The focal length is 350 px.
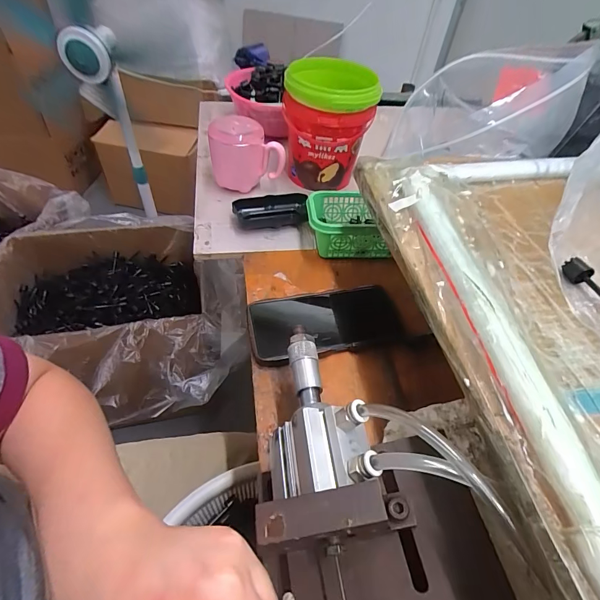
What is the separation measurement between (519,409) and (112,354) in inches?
26.44

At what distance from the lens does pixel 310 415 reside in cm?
23.0

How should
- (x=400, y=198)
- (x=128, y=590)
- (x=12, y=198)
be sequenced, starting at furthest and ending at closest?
(x=12, y=198), (x=400, y=198), (x=128, y=590)

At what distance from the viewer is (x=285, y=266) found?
45.9 cm

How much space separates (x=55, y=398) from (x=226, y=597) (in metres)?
0.212

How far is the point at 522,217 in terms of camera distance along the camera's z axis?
12.71 inches

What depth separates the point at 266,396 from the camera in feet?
1.115

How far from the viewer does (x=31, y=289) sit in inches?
32.59

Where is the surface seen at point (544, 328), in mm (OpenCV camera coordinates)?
(166, 19, 241)

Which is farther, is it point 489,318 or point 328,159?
point 328,159

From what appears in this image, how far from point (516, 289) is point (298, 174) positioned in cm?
39.9

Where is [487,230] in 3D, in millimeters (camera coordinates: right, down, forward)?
(161, -60, 305)

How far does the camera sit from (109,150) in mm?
1487

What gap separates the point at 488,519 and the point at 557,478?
0.327ft

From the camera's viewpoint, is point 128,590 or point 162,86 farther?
point 162,86

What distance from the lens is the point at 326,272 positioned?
1.481ft

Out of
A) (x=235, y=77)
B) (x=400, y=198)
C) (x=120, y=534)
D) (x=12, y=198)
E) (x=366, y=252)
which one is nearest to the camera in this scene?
(x=120, y=534)

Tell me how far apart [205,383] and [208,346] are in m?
0.084

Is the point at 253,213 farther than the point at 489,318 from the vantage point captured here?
Yes

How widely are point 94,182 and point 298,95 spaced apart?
155.1cm

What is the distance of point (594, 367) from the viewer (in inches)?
8.78

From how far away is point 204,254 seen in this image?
46.9 cm

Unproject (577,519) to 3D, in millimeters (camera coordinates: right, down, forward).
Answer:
(121, 96, 154)
